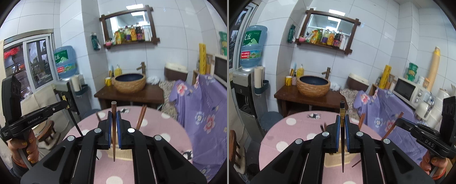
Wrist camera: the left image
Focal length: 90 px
Please report the distance between the lens and the spot at pixel x=71, y=57. In centimeters, please. Format: JSON Answer: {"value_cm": 91.2}
From the camera, how far is the brown wooden chopstick @ x=114, y=107 (centimeters)? Format: JSON Answer: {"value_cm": 12.2}
Of the spot at pixel x=171, y=32 and the beige holder @ x=123, y=155, which lies nearer to the camera? Format: JSON Answer: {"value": "beige holder @ x=123, y=155"}
